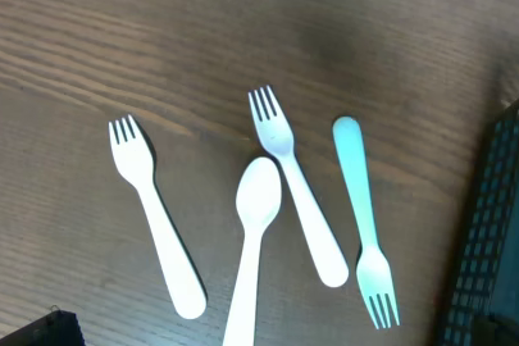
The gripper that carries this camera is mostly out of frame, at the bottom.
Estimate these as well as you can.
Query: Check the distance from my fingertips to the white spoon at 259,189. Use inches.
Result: 8.6
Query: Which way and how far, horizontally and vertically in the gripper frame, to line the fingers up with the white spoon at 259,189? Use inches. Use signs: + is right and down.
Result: [-0.3, 2.6]
